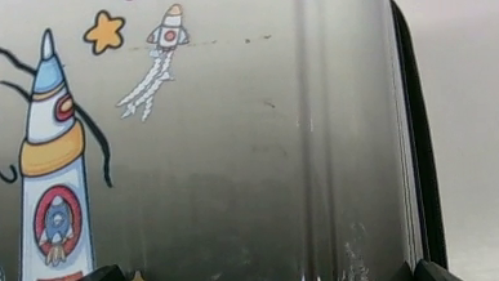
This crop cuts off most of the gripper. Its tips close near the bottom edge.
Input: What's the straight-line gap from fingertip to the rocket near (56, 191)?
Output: Approx. 2.8 inches
